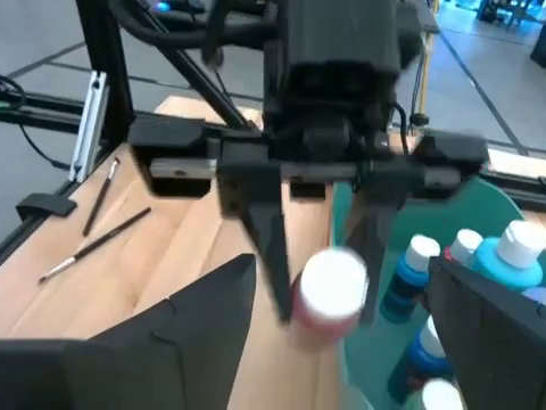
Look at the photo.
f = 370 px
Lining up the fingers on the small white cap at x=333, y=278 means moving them 2 mm to the left and 22 mm down.
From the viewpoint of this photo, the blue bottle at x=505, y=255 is 268 mm away.
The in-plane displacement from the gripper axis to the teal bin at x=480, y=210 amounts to 177 mm to the right and 91 mm down.
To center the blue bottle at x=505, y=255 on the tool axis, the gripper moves 131 mm to the right and 72 mm down.
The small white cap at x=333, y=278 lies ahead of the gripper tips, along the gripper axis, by 32 mm.
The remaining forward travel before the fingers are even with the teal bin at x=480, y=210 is 287 mm.
